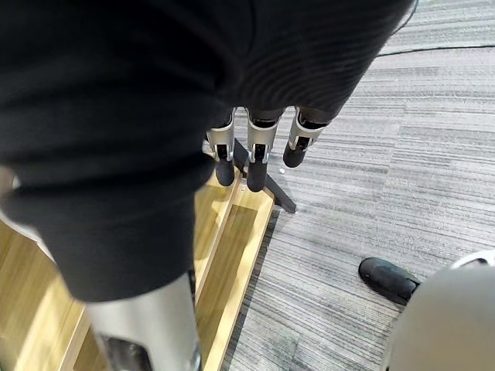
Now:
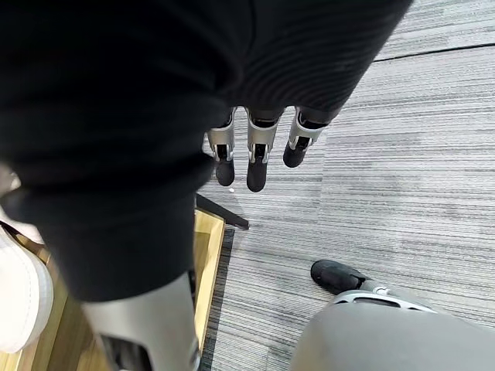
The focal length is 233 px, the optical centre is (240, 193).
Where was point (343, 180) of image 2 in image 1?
[413, 175]
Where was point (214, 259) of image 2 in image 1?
[258, 237]
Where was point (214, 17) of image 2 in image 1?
on the gripper
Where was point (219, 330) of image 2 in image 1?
[250, 307]
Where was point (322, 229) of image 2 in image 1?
[378, 225]
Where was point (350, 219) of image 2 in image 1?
[414, 219]
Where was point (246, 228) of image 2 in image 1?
[292, 212]
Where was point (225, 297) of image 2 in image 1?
[261, 277]
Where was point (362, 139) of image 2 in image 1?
[442, 133]
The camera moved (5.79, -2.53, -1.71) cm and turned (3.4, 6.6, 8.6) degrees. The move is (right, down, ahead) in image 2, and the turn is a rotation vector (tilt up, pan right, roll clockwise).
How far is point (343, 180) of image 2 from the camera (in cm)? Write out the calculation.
Match in image 1: (413, 175)
Lens distortion: small
With the camera's turn undone = (413, 175) rotated by (-3.4, -6.6, -8.6) degrees = (371, 168)
Shift in x = 371 - 343 = 28 px
Pixels from centre = 371 - 240 = 131 px
Depth = (focal length · move right - pixels from centre · move ahead) / shift = (233 · 5.79 - 131 · (-1.71)) / 28 = (1349.07 - (-224.01)) / 28 = 1573.08 / 28 = 56.2 cm
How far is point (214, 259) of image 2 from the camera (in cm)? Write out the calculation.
Match in image 1: (258, 237)
Lens distortion: small
With the camera's turn undone = (258, 237) rotated by (-3.4, -6.6, -8.6) degrees = (239, 250)
Shift in x = 239 - 214 = 25 px
Pixels from centre = 239 - 240 = -1 px
Depth = (focal length · move right - pixels from centre · move ahead) / shift = (233 · 5.79 - (-1) · (-1.71)) / 25 = (1349.07 - 1.71) / 25 = 1347.36 / 25 = 53.9 cm
